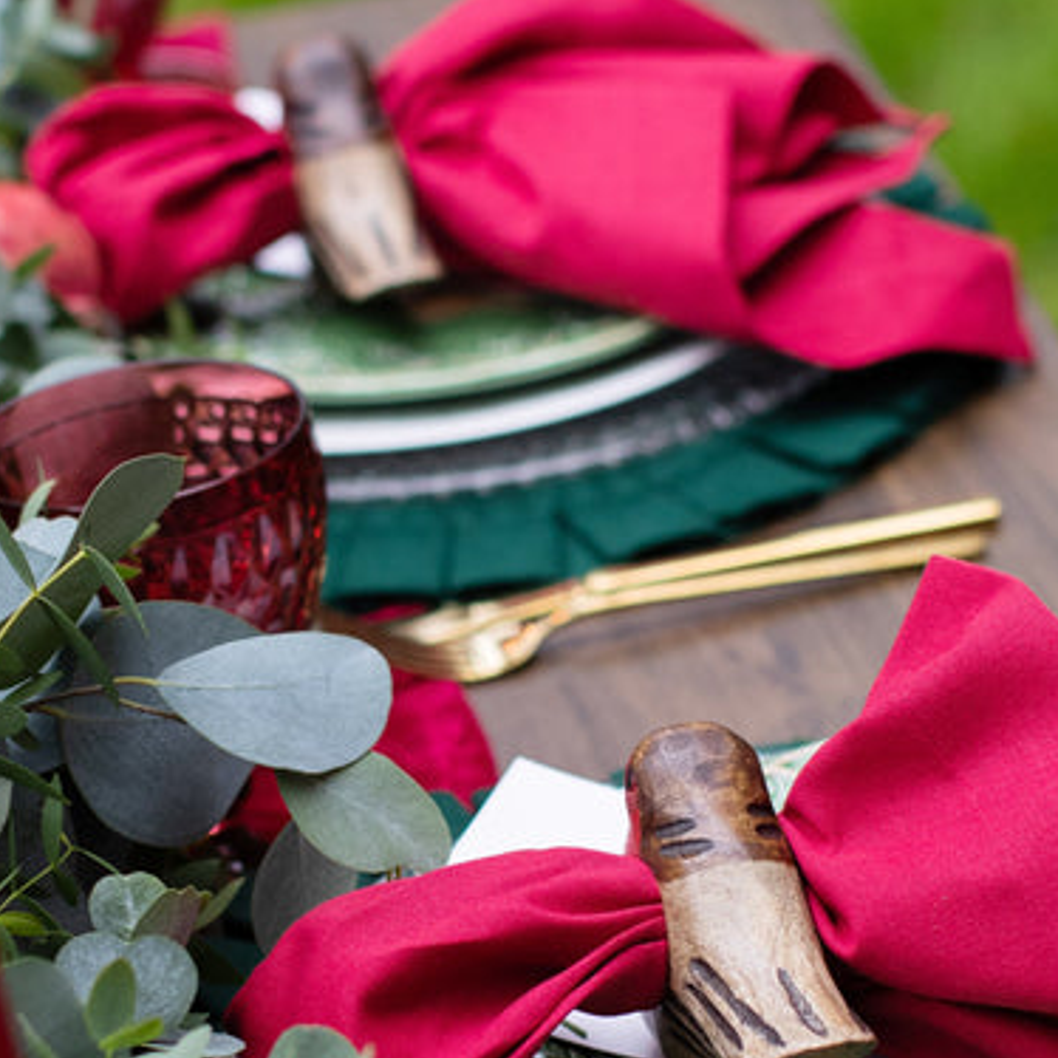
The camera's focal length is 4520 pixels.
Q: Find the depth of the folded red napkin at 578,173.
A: 173.3cm
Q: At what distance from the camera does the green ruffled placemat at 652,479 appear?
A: 169.4cm
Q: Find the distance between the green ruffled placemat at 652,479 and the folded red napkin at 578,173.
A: 12.8cm
